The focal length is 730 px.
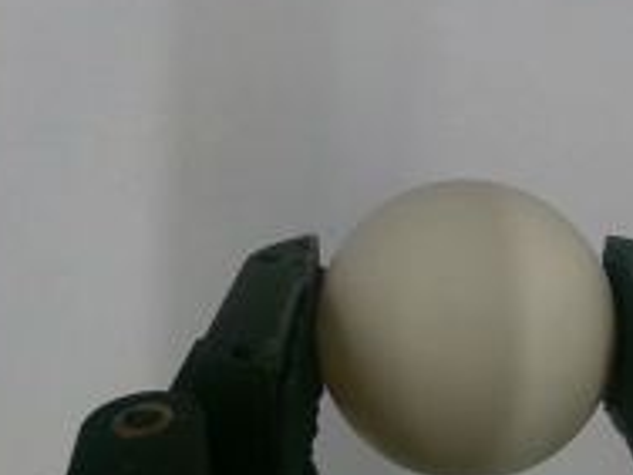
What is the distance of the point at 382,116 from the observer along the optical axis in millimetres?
296

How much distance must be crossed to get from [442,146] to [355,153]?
36mm

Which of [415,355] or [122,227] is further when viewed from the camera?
[122,227]

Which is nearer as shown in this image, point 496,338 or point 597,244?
point 496,338

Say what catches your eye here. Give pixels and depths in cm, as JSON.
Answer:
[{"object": "cream ball", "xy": [466, 335], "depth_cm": 7.4}]

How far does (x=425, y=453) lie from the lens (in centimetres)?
7.9

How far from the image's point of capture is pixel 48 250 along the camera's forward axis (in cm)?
34.5

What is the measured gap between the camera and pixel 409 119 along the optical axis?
0.292 m

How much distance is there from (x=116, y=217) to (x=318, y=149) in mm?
98

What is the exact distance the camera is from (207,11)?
0.324 metres

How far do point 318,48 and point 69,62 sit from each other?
0.391 ft

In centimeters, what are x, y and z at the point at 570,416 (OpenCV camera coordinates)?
(2.7, 1.9, 7.6)

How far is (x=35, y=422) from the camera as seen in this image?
34.4 cm

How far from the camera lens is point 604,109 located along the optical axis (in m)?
0.266

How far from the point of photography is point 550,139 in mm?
272

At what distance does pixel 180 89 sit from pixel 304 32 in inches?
2.40

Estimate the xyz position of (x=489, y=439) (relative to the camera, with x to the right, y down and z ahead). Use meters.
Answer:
(0.018, 0.021, 0.076)

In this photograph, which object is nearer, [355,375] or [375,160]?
[355,375]
